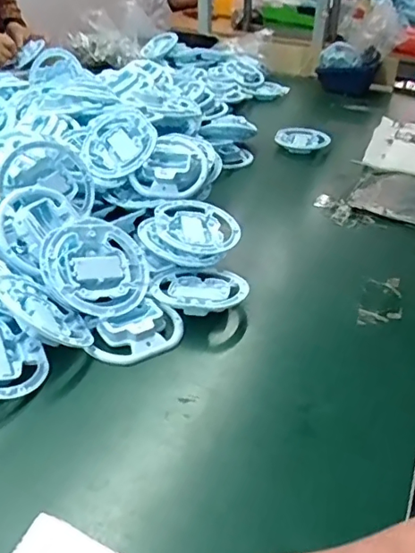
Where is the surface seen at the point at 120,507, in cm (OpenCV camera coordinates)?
(-6.3, 16.7, 38.7)

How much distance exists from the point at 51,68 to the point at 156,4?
81.1 centimetres

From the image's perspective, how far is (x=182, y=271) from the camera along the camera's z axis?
2.055 feet

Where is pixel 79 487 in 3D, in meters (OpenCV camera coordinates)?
(-0.096, 0.158, 0.401)

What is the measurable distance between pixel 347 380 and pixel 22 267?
1.178 ft

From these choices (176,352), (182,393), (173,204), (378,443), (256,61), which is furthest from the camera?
(256,61)

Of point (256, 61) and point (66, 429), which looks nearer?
point (66, 429)

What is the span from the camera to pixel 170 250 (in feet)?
2.055

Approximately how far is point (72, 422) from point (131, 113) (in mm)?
458

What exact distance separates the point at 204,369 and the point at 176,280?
0.137m

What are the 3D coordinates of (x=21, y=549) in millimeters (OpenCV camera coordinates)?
(-122, 179, 351)

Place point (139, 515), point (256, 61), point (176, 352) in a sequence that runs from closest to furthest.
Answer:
1. point (139, 515)
2. point (176, 352)
3. point (256, 61)

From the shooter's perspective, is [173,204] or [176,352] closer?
[176,352]

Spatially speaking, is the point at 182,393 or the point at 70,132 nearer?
the point at 182,393

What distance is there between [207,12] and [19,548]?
5.278 feet

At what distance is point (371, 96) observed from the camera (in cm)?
123.3

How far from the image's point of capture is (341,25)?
172.0cm

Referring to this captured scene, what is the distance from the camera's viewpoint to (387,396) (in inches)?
19.29

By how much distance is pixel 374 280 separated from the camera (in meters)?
0.650

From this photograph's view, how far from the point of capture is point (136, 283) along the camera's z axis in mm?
582

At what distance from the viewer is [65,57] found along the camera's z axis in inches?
36.44

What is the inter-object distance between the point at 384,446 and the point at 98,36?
4.640 feet

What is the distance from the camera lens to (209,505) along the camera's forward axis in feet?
1.275
